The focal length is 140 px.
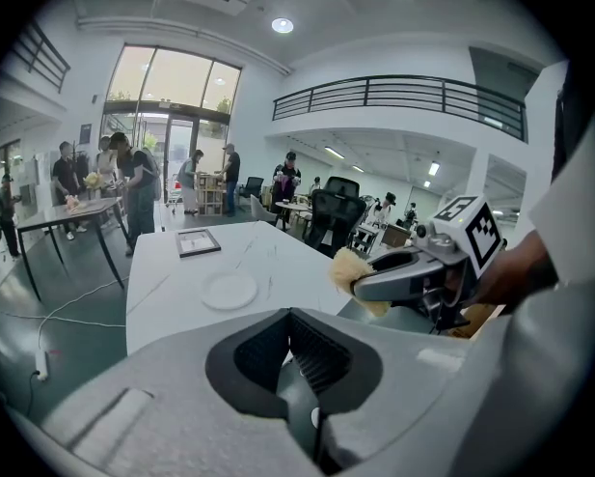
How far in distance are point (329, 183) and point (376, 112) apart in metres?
2.39

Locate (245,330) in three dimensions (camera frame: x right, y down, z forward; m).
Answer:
(-0.029, 0.052, 0.071)

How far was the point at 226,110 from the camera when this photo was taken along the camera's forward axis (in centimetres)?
317.7

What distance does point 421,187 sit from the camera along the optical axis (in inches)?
149.72

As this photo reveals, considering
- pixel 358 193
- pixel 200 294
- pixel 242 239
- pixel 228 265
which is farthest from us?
pixel 358 193

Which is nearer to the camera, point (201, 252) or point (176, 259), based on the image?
point (176, 259)

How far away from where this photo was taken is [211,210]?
302.1cm

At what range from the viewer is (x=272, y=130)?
396.9cm

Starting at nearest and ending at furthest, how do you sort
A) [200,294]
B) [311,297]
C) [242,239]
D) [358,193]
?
1. [200,294]
2. [311,297]
3. [242,239]
4. [358,193]

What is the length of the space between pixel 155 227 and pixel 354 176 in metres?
5.75

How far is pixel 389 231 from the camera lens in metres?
3.61

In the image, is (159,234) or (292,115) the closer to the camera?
(159,234)

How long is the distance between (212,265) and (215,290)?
12.3cm

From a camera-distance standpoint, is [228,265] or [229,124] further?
[229,124]

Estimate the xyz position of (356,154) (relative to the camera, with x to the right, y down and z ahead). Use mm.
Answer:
(1978, -2805, 4281)

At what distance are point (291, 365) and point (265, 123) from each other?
18.096 feet

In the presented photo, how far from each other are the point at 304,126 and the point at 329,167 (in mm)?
1951

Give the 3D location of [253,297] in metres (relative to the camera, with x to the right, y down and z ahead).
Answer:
(-0.113, 0.153, 0.349)

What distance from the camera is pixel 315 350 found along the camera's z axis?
0.07 meters

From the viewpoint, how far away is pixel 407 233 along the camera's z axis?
324.2 centimetres

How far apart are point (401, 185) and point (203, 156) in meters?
6.24

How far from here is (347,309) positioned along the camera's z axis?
0.39 meters

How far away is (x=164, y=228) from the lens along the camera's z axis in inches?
80.35
